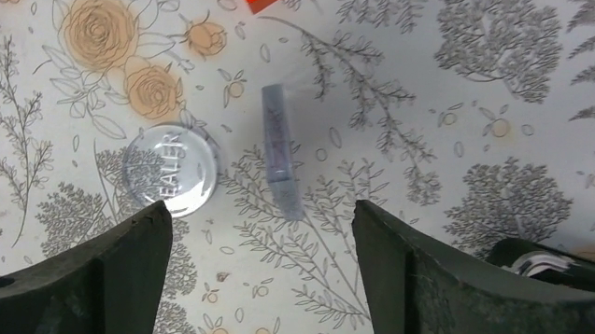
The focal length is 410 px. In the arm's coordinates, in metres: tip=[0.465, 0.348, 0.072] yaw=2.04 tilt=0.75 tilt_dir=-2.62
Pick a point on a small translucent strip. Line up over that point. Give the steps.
Small translucent strip: at (278, 147)
Spot straight below the gripper: (269, 177)
Gap right in the image ≈ 0.005 m
Gap up in the image ≈ 0.016 m
Image right, in the arm's axes = (cos(yaw), sin(yaw)) = (cos(2.04), sin(2.04)) = (-0.452, 0.892)
Image up, in the arm's axes = (-sin(yaw), cos(yaw)) = (-0.892, -0.452)
Move = gap right * image right + gap up * image up = 0.005 * (-0.452, 0.892) + 0.016 * (-0.892, -0.452) = (-0.017, -0.003) m
Target = tip + move = (0.465, 0.348) + (-0.017, -0.003) = (0.448, 0.345) m
Length of the move = sqrt((-0.017)^2 + (-0.003)^2) = 0.017 m
Lined up before moving (within 0.02 m)? 0.017 < 0.02, so yes
